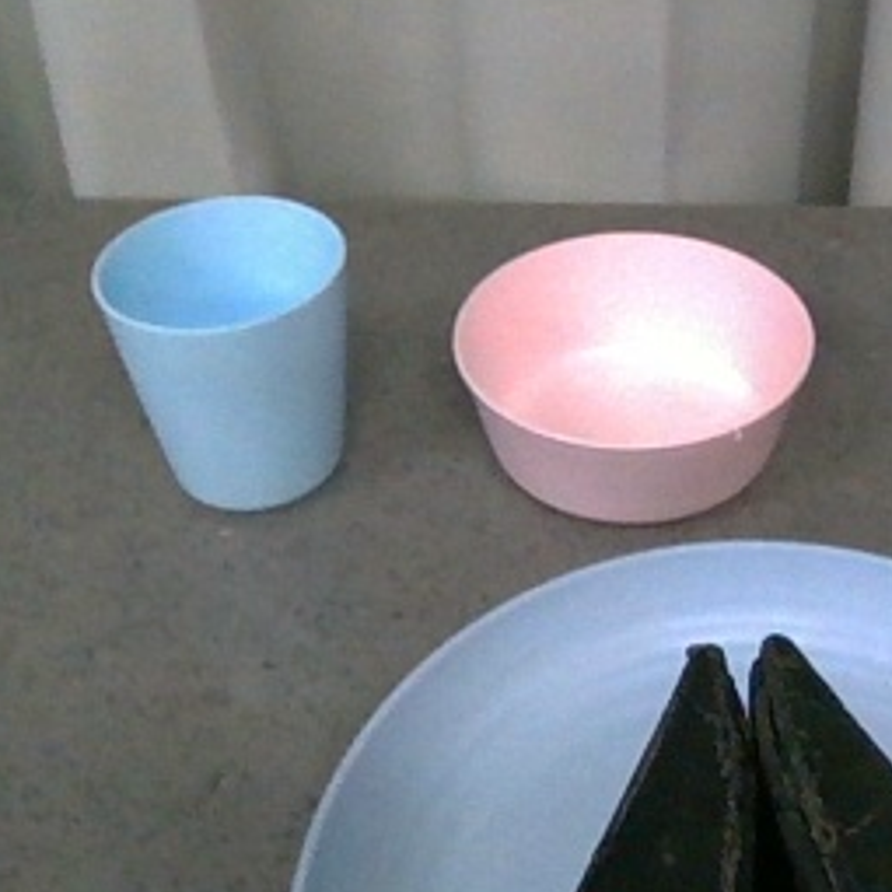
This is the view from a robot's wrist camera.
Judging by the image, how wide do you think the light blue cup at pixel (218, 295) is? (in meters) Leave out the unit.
0.065
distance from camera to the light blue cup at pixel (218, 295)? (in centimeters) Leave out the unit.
45.8
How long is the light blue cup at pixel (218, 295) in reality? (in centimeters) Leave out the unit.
9.9
